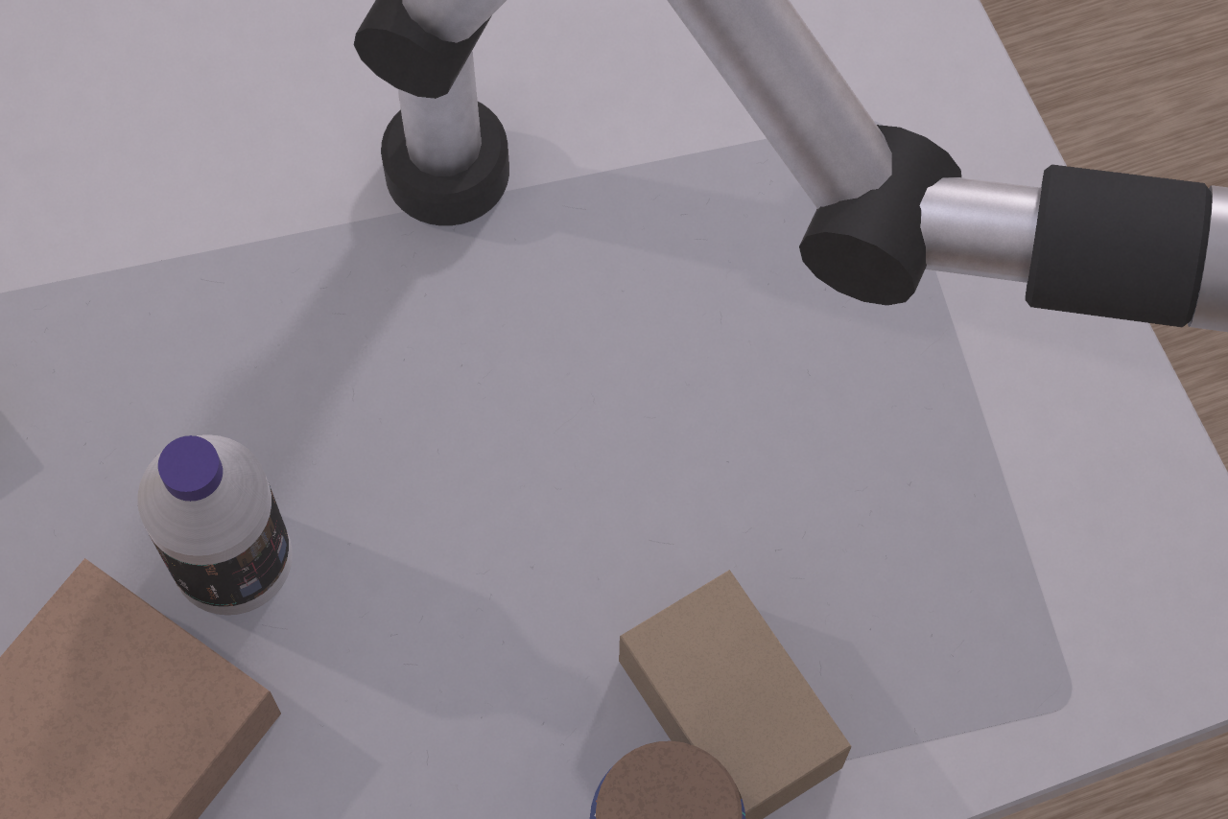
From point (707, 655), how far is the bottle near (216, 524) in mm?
~261 mm.
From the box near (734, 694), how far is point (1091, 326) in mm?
~322 mm.
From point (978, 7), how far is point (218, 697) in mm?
~630 mm.
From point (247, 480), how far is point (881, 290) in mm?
~338 mm.
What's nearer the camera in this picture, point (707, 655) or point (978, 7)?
Point (707, 655).
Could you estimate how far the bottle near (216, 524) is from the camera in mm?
~1076 mm.
